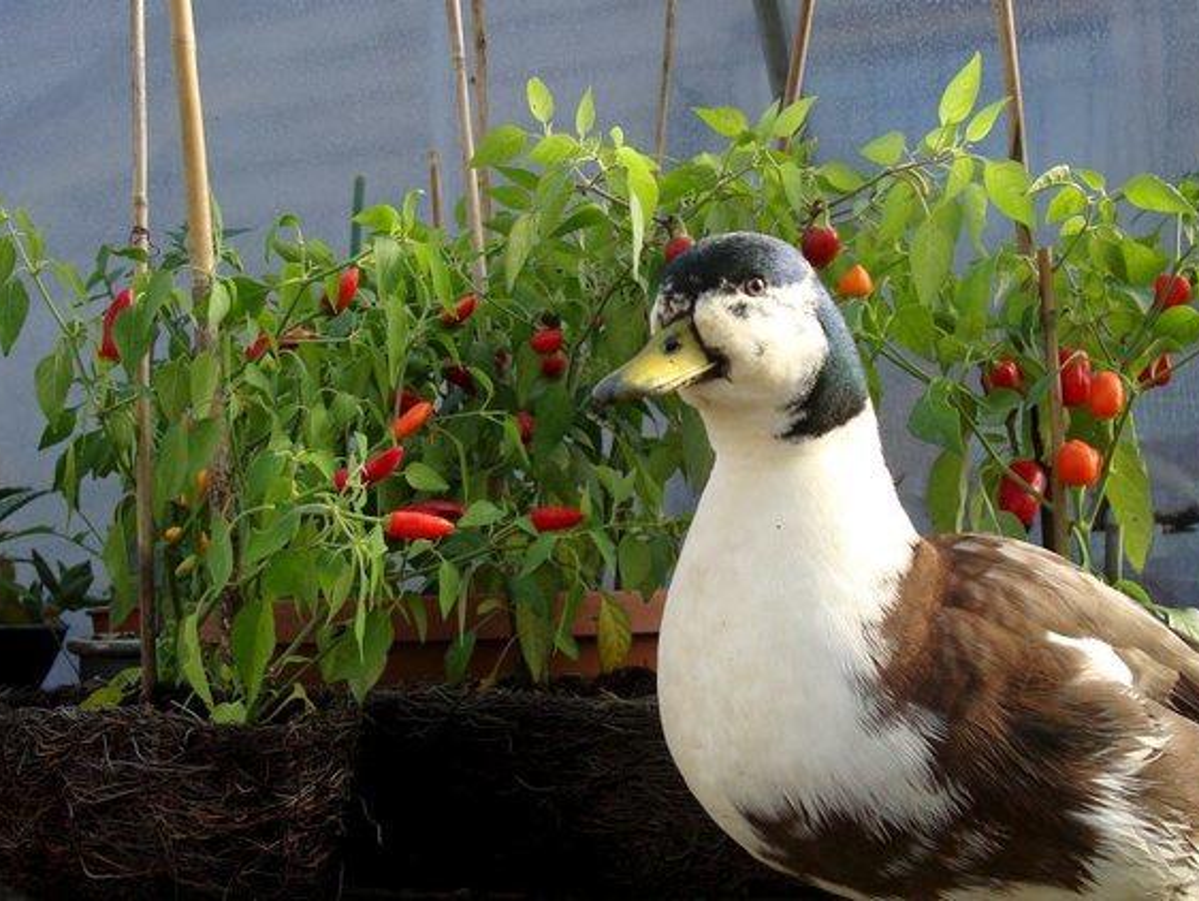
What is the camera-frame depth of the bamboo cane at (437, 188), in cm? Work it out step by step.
Edge pixels: (432, 149), (438, 226)
Physical size across the line of sight ≈ 10.5 cm
Size in pixels = √((438 - 432)² + (226 - 149)²) = 77 px
Focal length ≈ 1620 px
Distance from the camera = focal length · physical size / size in pixels = 1620 · 10.5 / 77 = 220.9 cm
